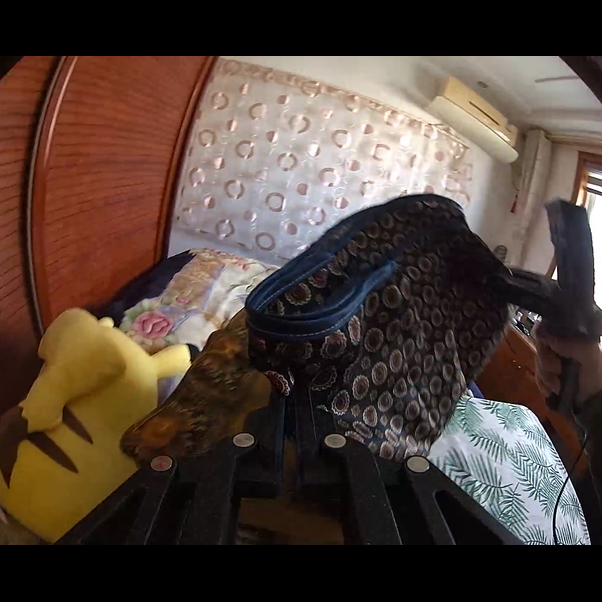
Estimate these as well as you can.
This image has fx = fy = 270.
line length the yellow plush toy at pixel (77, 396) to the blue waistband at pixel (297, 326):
1.1 feet
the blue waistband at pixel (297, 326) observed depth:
0.3 feet
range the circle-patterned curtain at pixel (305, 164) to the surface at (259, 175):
1.1 feet
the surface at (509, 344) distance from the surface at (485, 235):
3.6 feet
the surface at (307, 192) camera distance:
5.8 feet
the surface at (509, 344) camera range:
4.1 feet
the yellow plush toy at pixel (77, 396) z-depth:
0.8 feet
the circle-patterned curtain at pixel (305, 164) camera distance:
5.5 feet
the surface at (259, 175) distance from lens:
5.6 feet
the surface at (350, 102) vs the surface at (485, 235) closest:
the surface at (350, 102)
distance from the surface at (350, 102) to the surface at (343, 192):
2.3 feet
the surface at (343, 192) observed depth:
5.8 feet
